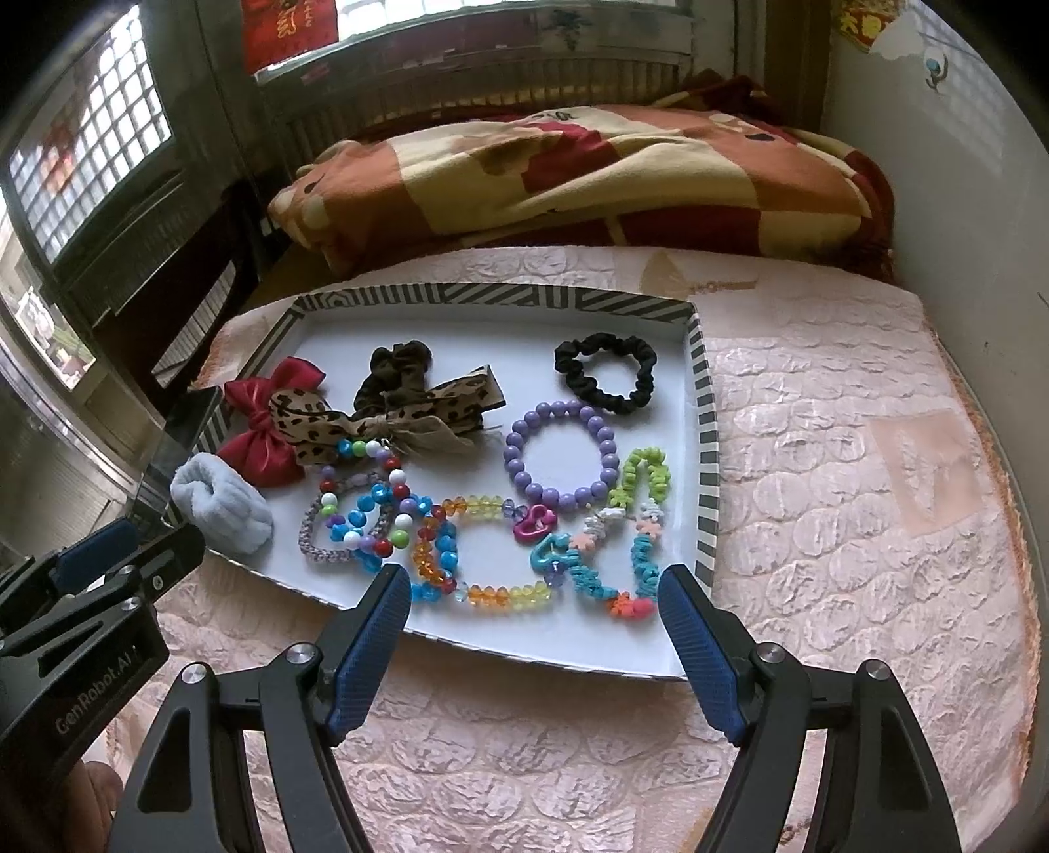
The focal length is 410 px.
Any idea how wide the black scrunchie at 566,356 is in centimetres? 6.0
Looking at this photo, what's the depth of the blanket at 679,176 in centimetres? 24.7
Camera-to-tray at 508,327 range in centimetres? 27.9
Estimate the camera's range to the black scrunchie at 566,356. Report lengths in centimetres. 24.4
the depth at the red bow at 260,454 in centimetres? 22.9
